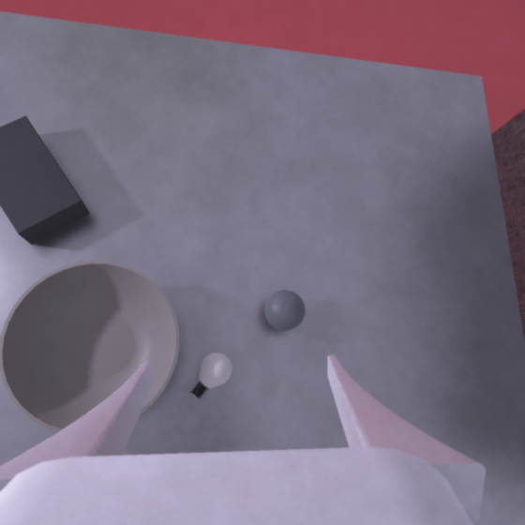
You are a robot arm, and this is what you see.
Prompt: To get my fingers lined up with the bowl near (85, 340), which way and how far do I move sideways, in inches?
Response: Left: 6.5 in

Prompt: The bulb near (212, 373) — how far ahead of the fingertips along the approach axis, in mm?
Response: Approximately 210 mm

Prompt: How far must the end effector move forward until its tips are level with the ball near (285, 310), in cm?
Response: Approximately 24.0 cm

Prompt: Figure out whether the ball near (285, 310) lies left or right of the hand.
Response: Right

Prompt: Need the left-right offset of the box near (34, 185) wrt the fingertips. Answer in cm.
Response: Left: 21.3 cm

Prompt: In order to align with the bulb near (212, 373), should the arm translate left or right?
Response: Left

